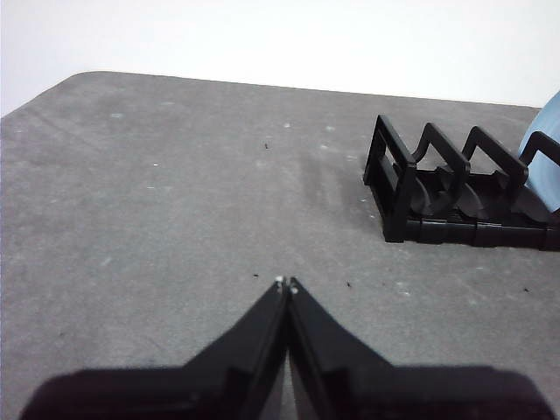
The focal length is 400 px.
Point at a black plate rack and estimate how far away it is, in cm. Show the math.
Pixel: (448, 203)
Opposite edges: (363, 177), (525, 186)
Apparent span = sqrt((525 - 363)^2 + (186 - 177)^2) = 162 px
True span: about 16.1 cm
Depth = focal length * true span / apparent span = 400 * 16.1 / 162 = 39.8 cm
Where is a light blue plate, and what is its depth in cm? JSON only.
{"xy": [543, 181], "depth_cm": 41.2}
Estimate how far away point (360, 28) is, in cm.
70.7
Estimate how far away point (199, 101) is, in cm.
63.4
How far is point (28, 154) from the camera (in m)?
0.43
